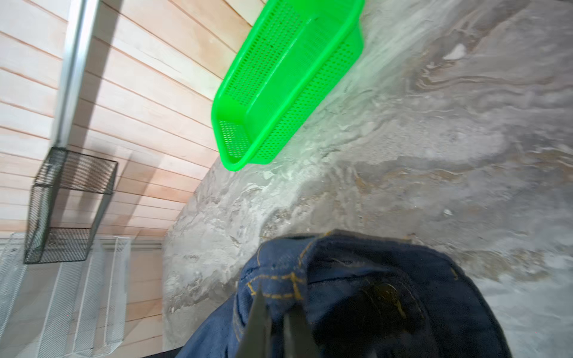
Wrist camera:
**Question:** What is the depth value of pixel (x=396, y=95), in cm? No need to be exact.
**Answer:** Around 30 cm.

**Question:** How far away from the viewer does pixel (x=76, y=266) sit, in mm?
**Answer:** Looks like 634 mm.

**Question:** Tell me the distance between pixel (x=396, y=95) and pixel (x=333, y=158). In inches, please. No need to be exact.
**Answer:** Straight line: 5 in.

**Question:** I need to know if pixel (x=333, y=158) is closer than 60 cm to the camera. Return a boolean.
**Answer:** True

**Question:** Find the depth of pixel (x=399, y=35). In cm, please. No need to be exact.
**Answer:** Around 32 cm.

